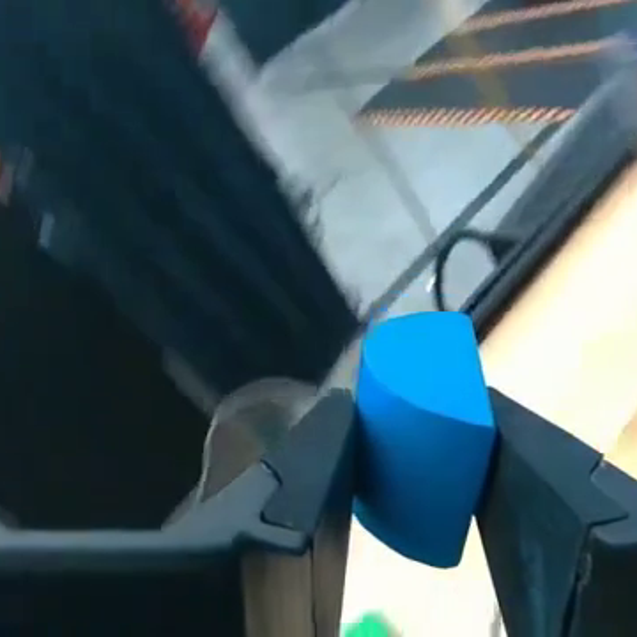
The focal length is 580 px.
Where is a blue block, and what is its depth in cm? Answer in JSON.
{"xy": [422, 386], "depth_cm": 9.0}
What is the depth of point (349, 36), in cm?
407.9
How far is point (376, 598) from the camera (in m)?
0.298
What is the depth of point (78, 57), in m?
1.081
